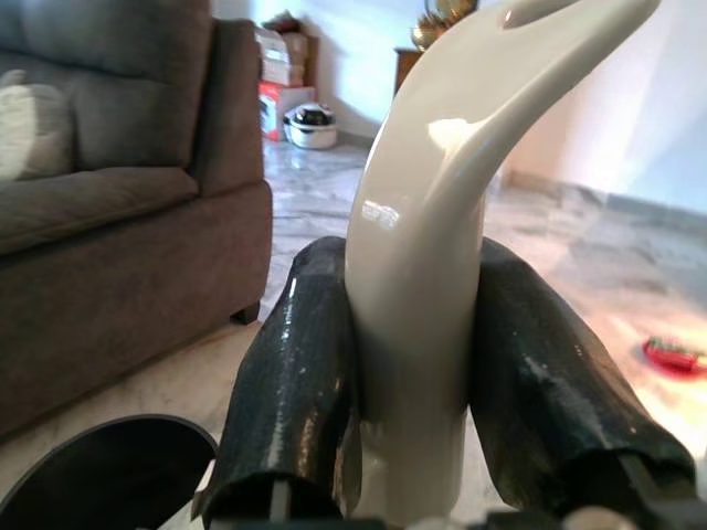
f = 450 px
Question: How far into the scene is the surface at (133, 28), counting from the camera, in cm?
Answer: 84.7

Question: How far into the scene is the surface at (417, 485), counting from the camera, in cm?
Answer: 8.5

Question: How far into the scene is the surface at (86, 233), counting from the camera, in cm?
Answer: 83.1

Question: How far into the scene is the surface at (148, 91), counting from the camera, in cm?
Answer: 87.3

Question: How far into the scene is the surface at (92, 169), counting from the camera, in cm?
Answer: 94.1

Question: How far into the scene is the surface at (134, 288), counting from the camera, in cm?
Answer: 91.7

